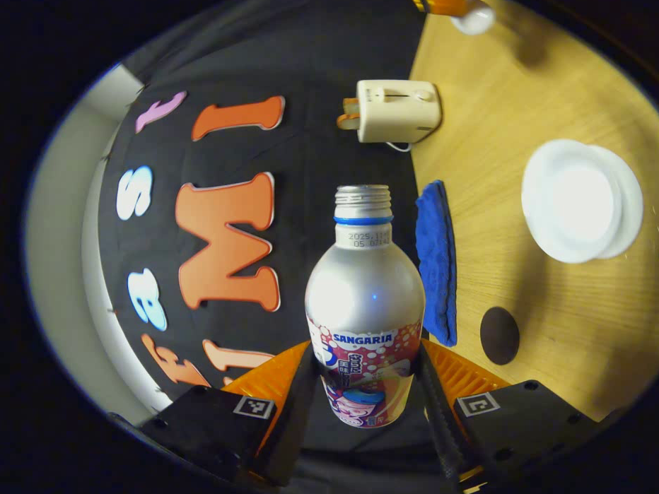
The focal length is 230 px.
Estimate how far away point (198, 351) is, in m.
0.457
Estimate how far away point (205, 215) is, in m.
0.455
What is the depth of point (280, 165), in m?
0.465
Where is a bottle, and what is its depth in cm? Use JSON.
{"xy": [365, 285], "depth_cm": 9.0}
